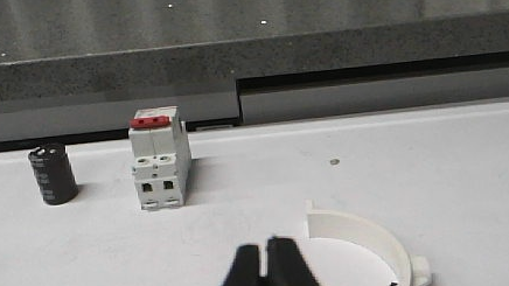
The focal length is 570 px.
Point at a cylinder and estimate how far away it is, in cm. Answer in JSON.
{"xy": [53, 174], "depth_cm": 48.9}
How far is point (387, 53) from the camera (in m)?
0.552
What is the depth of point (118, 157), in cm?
56.6
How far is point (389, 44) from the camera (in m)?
0.549
